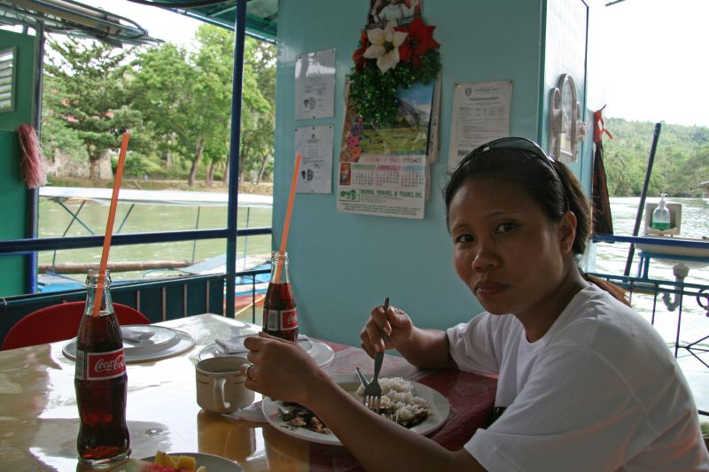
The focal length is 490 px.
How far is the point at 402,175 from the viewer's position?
292 cm

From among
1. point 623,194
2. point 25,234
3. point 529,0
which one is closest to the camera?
point 529,0

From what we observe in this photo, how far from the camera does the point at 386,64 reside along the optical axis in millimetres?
2838

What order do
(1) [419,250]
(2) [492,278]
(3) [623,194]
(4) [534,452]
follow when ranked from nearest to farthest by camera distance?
1. (4) [534,452]
2. (2) [492,278]
3. (1) [419,250]
4. (3) [623,194]

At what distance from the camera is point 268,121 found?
68.3 feet

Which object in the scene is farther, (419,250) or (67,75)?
(67,75)

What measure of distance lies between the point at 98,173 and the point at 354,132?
17.9 meters

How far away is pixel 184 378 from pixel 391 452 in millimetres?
633

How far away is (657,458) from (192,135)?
2112cm

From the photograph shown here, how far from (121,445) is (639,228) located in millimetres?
4428

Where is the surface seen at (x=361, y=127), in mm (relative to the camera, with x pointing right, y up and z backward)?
(42, 687, -3105)

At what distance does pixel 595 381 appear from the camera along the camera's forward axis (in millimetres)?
705

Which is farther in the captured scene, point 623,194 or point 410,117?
point 623,194

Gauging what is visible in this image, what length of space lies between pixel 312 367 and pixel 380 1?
2676 mm

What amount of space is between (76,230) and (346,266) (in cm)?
1955

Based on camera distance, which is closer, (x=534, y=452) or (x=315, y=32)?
(x=534, y=452)

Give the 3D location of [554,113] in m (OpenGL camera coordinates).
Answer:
(1.04, 0.64, -2.57)

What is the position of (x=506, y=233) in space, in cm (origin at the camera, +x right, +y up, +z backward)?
(27, 0, -88)

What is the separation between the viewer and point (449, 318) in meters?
2.78

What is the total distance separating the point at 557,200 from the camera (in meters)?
0.93

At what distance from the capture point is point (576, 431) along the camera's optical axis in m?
0.69

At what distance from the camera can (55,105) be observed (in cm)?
1702

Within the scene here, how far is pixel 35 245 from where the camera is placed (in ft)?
7.19
